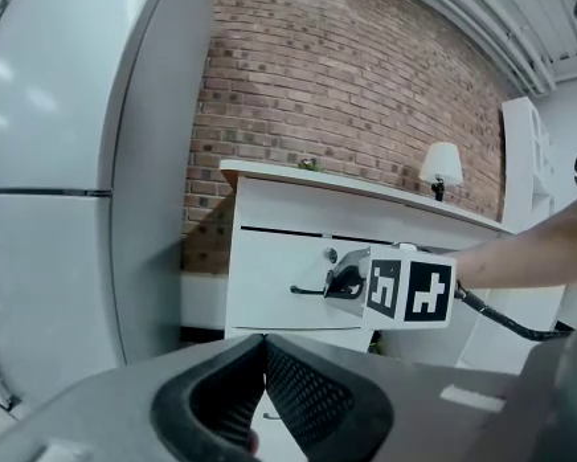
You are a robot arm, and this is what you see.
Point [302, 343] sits 9.3 cm from the camera.
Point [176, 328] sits 73.9 cm from the camera.
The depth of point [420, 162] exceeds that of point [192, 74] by 49.8 cm.
